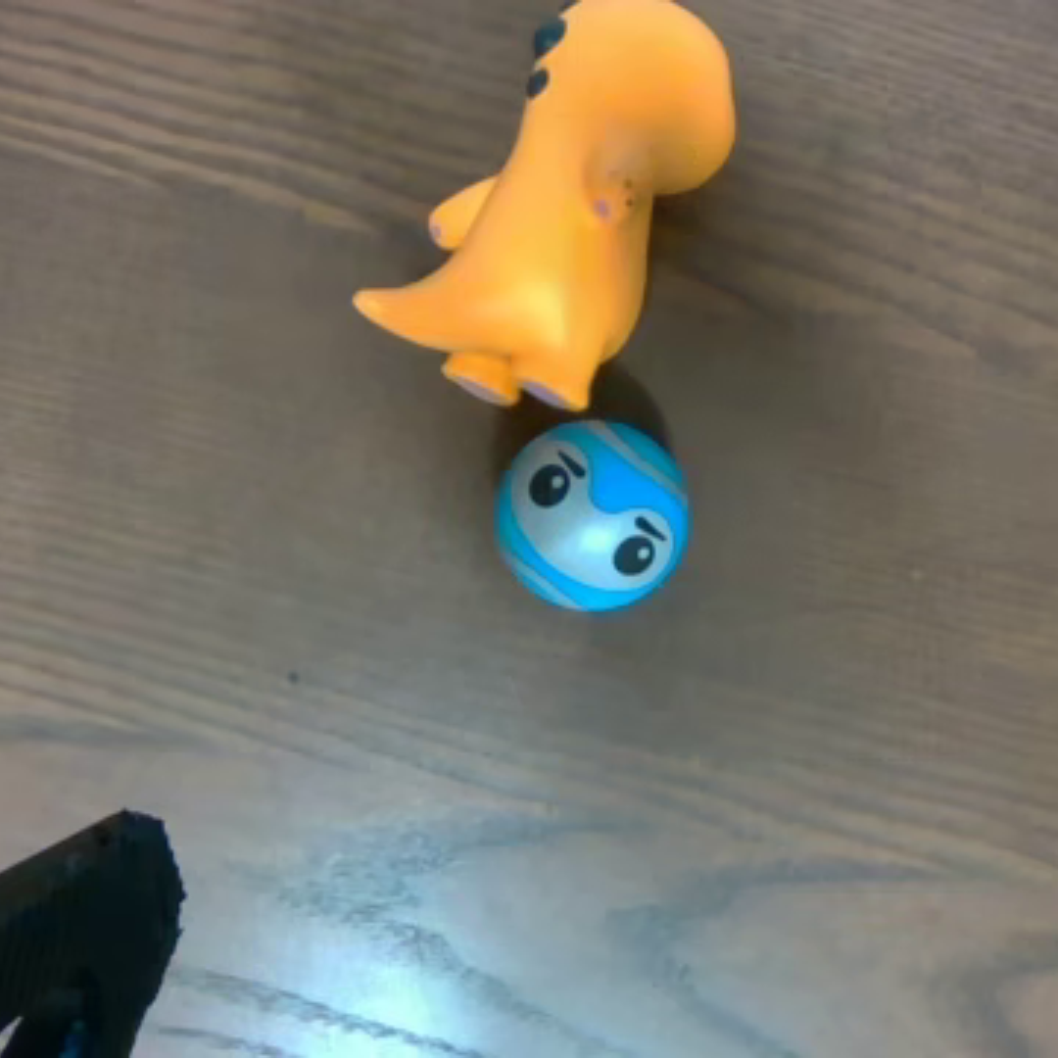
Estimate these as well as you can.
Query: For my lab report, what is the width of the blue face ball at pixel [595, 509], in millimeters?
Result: Approximately 55 millimeters.
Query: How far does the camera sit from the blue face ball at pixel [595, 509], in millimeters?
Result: Approximately 266 millimeters.
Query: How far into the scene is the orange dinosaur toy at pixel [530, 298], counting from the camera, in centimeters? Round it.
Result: Approximately 28 centimeters.
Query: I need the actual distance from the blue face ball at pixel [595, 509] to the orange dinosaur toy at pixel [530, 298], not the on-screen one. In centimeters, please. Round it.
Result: Approximately 6 centimeters.
